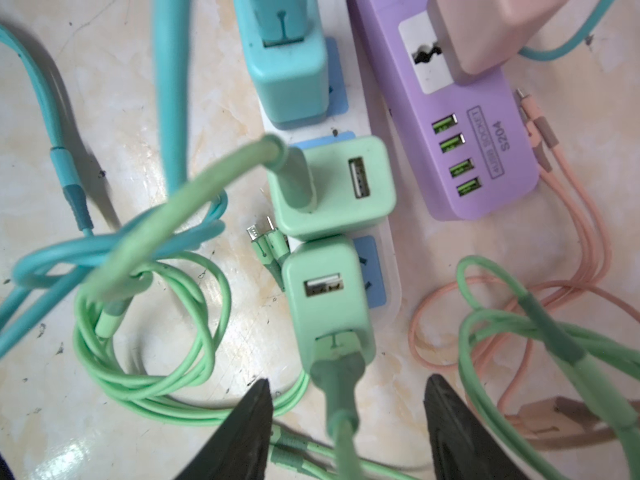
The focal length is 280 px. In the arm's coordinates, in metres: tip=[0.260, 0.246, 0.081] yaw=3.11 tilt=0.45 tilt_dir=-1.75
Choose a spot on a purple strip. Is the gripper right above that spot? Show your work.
Purple strip: at (456, 149)
Going straight down, the gripper lands at: (336, 320)
Gap right in the picture ≈ 0.057 m
Gap up in the picture ≈ 0.088 m
Picture right, in the arm's axes = (cos(yaw), sin(yaw)) = (cos(3.11), sin(3.11)) = (-1.000, 0.032)
Picture up, in the arm's axes = (-sin(yaw), cos(yaw)) = (-0.032, -1.000)
Move = gap right * picture right + gap up * picture up = 0.057 * (-1.000, 0.032) + 0.088 * (-0.032, -1.000) = (-0.060, -0.086) m
Target = tip + move = (0.260, 0.246) + (-0.060, -0.086) = (0.200, 0.160) m
Length of the move = sqrt((-0.060)^2 + (-0.086)^2) = 0.105 m
Lined up (within 0.02 m)? 0.105 >= 0.02, so no
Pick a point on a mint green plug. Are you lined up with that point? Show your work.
Mint green plug: at (327, 290)
Going straight down, the gripper lands at: (336, 320)
Gap right in the picture ≈ -0.006 m
Gap up in the picture ≈ 0.033 m
Picture right, in the arm's axes = (cos(yaw), sin(yaw)) = (cos(3.11), sin(3.11)) = (-1.000, 0.032)
Picture up, in the arm's axes = (-sin(yaw), cos(yaw)) = (-0.032, -1.000)
Move = gap right * picture right + gap up * picture up = -0.006 * (-1.000, 0.032) + 0.033 * (-0.032, -1.000) = (0.005, -0.033) m
Target = tip + move = (0.260, 0.246) + (0.005, -0.033) = (0.265, 0.213) m
Length of the move = sqrt(0.005^2 + (-0.033)^2) = 0.033 m
Lined up (within 0.02 m)? 0.033 >= 0.02, so no
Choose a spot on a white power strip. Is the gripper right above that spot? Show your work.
White power strip: at (359, 119)
Going straight down, the gripper lands at: (336, 320)
Gap right in the picture ≈ 0.011 m
Gap up in the picture ≈ 0.100 m
Picture right, in the arm's axes = (cos(yaw), sin(yaw)) = (cos(3.11), sin(3.11)) = (-1.000, 0.032)
Picture up, in the arm's axes = (-sin(yaw), cos(yaw)) = (-0.032, -1.000)
Move = gap right * picture right + gap up * picture up = 0.011 * (-1.000, 0.032) + 0.100 * (-0.032, -1.000) = (-0.014, -0.100) m
Target = tip + move = (0.260, 0.246) + (-0.014, -0.100) = (0.246, 0.146) m
Length of the move = sqrt((-0.014)^2 + (-0.100)^2) = 0.101 m
Lined up (within 0.02 m)? 0.101 >= 0.02, so no
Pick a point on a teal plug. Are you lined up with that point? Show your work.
Teal plug: at (284, 72)
Going straight down, the gripper lands at: (336, 320)
Gap right in the picture ≈ -0.019 m
Gap up in the picture ≈ 0.098 m
Picture right, in the arm's axes = (cos(yaw), sin(yaw)) = (cos(3.11), sin(3.11)) = (-1.000, 0.032)
Picture up, in the arm's axes = (-sin(yaw), cos(yaw)) = (-0.032, -1.000)
Move = gap right * picture right + gap up * picture up = -0.019 * (-1.000, 0.032) + 0.098 * (-0.032, -1.000) = (0.016, -0.099) m
Target = tip + move = (0.260, 0.246) + (0.016, -0.099) = (0.276, 0.147) m
Length of the move = sqrt(0.016^2 + (-0.099)^2) = 0.100 m
Lined up (within 0.02 m)? 0.100 >= 0.02, so no
